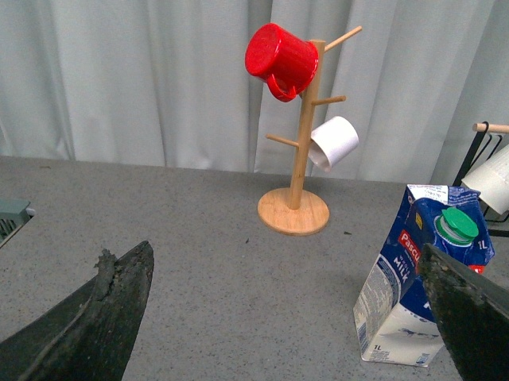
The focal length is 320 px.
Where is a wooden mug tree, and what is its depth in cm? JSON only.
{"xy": [292, 210], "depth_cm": 57.6}
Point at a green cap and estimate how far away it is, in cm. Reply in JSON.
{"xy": [456, 226], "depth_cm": 25.5}
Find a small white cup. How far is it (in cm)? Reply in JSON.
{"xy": [335, 139], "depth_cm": 50.0}
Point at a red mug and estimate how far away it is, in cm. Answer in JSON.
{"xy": [283, 59], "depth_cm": 37.9}
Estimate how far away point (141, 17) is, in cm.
55.0
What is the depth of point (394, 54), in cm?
56.2
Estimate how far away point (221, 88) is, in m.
0.605
